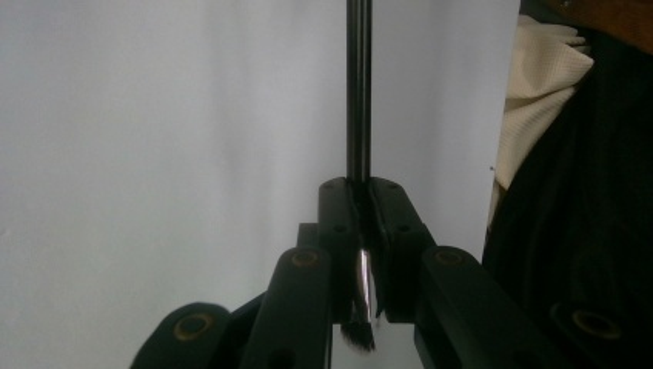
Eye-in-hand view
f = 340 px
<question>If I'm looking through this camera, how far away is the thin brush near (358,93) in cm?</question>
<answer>about 8.1 cm</answer>
